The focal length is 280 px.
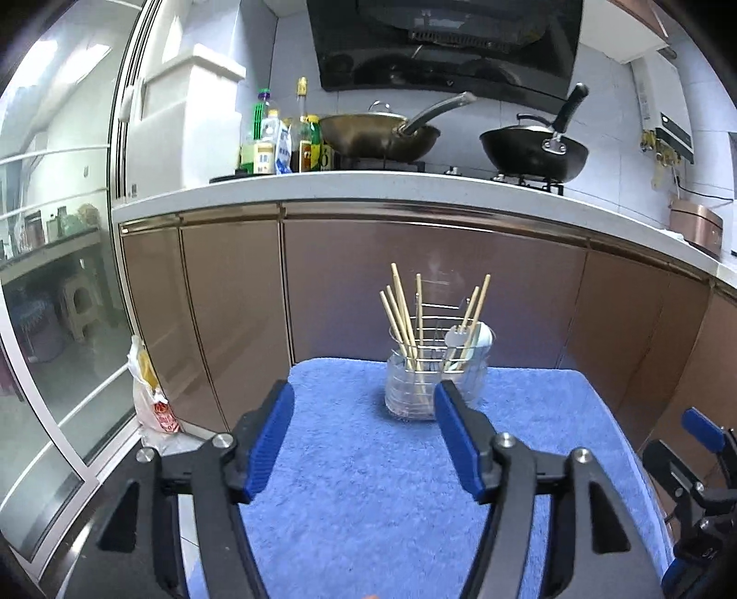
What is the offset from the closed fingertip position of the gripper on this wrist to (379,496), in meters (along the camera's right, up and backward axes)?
(0.017, -0.181, -0.145)

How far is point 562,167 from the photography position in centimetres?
50.0

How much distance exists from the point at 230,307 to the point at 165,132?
1.444ft

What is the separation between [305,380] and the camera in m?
0.48

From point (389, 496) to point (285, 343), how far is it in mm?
377

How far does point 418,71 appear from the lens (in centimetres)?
67.9

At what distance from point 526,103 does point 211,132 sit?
1.01 metres

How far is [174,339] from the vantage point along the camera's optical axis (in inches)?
24.74

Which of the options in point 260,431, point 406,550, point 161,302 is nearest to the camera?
point 260,431

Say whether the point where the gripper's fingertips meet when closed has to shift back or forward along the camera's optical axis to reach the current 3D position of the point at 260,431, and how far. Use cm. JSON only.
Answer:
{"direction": "back", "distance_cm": 5.1}

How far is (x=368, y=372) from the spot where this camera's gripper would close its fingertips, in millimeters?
381

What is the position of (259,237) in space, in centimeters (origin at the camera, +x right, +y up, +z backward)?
(-19.4, 13.4, -48.2)

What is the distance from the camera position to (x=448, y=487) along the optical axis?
0.922 feet

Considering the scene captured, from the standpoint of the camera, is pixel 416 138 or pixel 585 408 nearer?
pixel 585 408

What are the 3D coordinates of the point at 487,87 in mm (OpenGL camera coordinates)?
(421, 763, -677)

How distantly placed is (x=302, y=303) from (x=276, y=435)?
0.45m

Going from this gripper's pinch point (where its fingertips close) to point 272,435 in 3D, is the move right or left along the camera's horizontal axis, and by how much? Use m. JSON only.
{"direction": "left", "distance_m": 0.031}

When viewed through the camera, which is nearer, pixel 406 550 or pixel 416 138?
pixel 406 550

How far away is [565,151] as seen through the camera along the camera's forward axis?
45.2 centimetres

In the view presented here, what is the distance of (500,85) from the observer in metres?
0.65

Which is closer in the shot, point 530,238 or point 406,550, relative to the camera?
point 406,550

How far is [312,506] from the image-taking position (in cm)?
26.0

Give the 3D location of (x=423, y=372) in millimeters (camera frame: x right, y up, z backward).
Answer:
(74, -79, -349)

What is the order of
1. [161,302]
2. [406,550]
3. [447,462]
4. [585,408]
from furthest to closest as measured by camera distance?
[161,302] > [585,408] > [447,462] > [406,550]

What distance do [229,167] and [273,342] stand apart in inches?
17.86

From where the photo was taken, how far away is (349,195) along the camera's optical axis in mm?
423

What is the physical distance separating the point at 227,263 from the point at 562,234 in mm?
631
